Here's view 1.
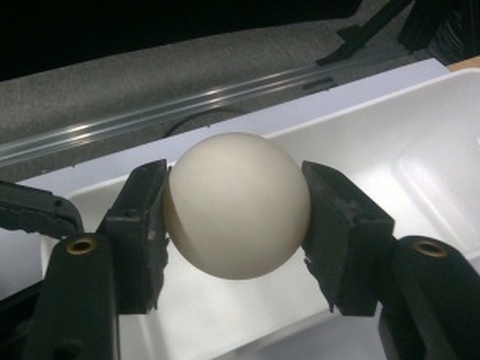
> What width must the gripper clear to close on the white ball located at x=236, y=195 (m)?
0.038 metres
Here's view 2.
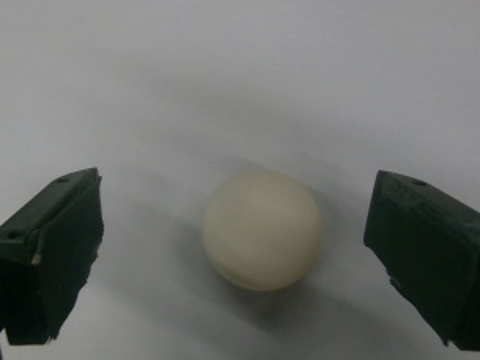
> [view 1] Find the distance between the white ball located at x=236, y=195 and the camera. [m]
0.086 metres
